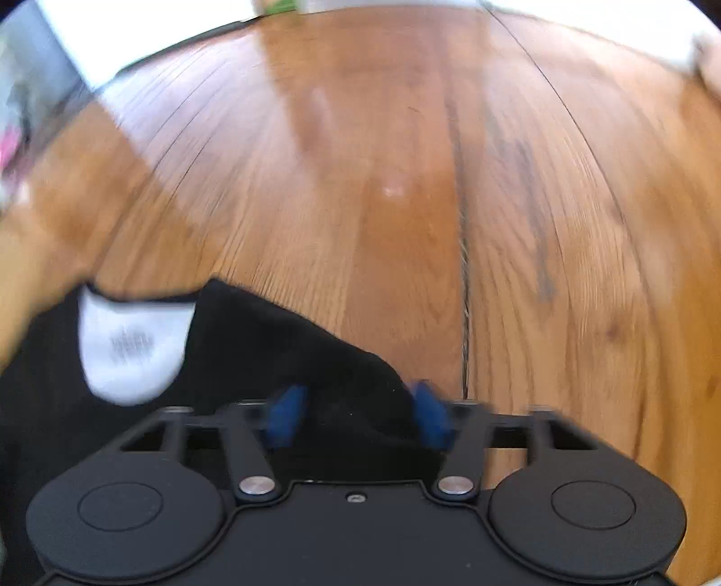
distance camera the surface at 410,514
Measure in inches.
2.0 in

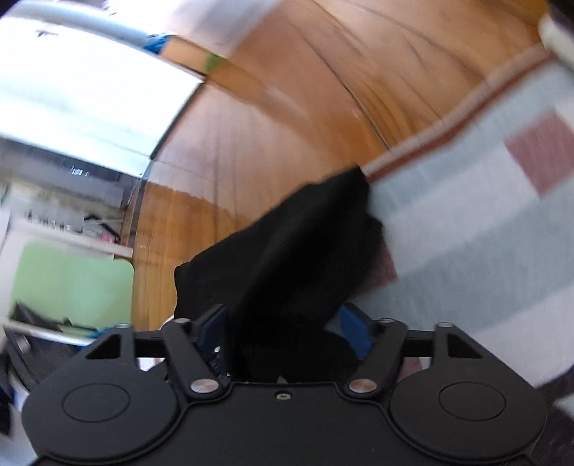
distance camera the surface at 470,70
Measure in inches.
7.3 in

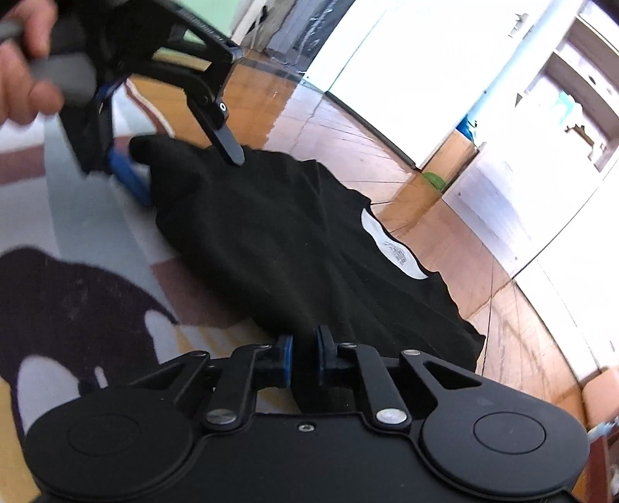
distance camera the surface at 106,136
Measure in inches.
6.2 in

